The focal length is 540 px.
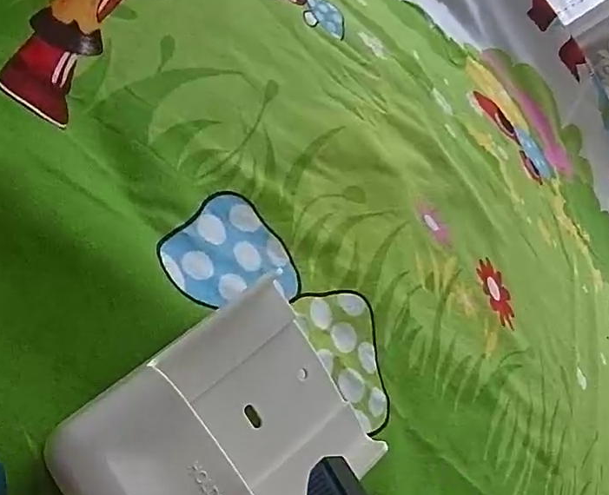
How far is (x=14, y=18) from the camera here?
139 mm

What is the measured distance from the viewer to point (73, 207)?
0.429 feet

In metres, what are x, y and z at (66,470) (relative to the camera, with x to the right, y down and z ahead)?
(-0.048, 0.046, 0.096)

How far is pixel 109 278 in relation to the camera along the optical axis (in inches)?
5.20

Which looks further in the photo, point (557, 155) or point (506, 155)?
point (557, 155)

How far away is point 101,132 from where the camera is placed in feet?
0.51

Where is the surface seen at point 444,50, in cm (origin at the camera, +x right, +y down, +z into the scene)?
(11.3, -14.9, 38.2)

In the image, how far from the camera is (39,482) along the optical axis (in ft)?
0.35

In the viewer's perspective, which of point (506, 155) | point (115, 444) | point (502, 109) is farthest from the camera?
point (502, 109)

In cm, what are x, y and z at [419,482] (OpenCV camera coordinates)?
(4.9, 8.7, 19.1)

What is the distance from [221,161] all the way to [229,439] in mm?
100

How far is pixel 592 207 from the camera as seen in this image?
502 mm

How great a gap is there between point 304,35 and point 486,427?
0.20m

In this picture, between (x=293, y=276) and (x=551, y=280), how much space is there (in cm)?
24.6

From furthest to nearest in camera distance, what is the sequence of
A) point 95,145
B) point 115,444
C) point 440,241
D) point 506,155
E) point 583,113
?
point 583,113 > point 506,155 > point 440,241 > point 95,145 > point 115,444

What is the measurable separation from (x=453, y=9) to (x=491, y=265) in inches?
10.54

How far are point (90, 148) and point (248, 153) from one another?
2.43 inches

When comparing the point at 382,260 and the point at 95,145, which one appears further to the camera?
the point at 382,260

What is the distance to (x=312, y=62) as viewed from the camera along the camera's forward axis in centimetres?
24.8

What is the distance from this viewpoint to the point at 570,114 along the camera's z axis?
510mm

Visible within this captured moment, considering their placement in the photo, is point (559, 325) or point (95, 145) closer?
point (95, 145)

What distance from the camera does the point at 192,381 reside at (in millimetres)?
119

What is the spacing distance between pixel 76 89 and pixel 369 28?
20.7 cm
